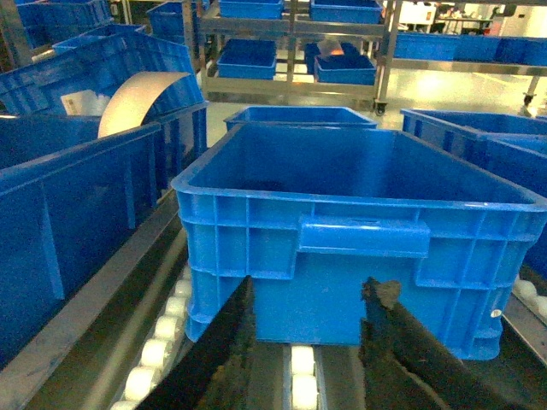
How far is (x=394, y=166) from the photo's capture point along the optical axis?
0.643 m

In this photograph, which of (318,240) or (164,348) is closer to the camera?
(318,240)

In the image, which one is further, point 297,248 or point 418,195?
point 418,195

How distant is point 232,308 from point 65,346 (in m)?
0.303

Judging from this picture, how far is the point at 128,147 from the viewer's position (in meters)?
0.518

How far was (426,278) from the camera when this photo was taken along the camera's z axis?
30.1 centimetres

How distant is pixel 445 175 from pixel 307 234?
27.4cm

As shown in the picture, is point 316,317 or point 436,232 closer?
point 436,232

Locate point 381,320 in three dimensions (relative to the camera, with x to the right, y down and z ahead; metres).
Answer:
(0.024, 0.026, 0.083)

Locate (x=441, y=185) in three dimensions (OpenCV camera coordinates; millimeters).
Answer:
(214, -38, 461)

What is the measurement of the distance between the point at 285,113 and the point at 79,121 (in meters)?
0.575

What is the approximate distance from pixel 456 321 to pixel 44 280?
1.338 ft

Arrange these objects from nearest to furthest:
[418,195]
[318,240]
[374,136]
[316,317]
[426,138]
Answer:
[318,240], [316,317], [418,195], [374,136], [426,138]

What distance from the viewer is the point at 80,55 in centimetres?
63.9

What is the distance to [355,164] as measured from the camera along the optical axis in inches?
26.42

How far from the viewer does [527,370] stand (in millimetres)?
326

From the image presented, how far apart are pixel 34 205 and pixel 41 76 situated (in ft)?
1.544

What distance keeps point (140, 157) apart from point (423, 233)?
1.540ft

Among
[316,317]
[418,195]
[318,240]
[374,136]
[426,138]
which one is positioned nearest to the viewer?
[318,240]

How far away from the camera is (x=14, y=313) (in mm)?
315

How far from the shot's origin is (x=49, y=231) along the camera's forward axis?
34.5cm

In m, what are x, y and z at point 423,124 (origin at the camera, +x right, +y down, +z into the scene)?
(0.370, -0.234, 0.898)

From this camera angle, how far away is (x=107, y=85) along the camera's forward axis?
0.663 m
